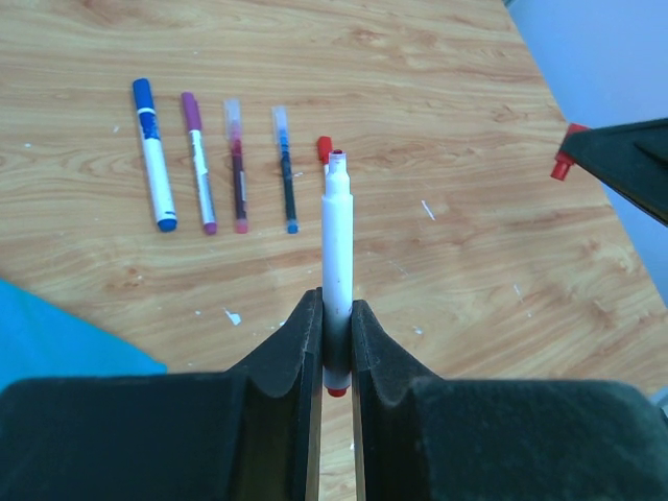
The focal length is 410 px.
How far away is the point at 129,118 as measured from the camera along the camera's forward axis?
355 millimetres

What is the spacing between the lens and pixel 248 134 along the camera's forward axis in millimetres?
402

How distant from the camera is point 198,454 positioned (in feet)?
0.109

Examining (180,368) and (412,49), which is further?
(412,49)

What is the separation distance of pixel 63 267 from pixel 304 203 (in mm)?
206

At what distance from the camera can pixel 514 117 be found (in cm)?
62.0

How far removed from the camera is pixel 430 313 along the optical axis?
0.415 m

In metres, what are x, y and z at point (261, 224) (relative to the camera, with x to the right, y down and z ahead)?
(-0.072, -0.027, 0.371)

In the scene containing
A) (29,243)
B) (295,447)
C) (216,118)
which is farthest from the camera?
(216,118)

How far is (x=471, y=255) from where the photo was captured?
0.470 metres

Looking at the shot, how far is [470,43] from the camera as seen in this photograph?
0.646 m

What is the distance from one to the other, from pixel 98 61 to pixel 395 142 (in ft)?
1.021

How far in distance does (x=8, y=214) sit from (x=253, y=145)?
8.01 inches

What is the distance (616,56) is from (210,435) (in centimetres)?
84.6

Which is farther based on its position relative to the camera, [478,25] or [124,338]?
[478,25]

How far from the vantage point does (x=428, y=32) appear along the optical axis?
1.987ft

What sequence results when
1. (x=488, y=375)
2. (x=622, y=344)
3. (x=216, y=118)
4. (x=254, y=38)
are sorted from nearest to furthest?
(x=216, y=118), (x=488, y=375), (x=254, y=38), (x=622, y=344)

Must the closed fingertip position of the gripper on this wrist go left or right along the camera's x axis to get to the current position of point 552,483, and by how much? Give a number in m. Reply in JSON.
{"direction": "right", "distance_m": 0.016}

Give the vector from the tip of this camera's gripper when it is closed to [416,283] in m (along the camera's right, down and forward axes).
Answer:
(0.080, 0.012, 0.273)

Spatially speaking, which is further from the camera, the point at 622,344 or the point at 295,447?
the point at 622,344

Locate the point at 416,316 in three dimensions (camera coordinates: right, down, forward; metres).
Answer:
(0.076, 0.062, 0.407)

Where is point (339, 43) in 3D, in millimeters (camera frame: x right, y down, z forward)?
(-1, -266, 511)

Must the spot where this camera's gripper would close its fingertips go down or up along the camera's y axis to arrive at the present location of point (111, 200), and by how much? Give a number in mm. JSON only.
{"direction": "up", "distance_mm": 61}

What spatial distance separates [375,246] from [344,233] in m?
0.299

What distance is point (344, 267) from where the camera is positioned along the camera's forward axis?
123 mm

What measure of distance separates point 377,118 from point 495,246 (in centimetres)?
21.1

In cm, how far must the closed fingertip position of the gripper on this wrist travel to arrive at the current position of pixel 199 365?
20.0
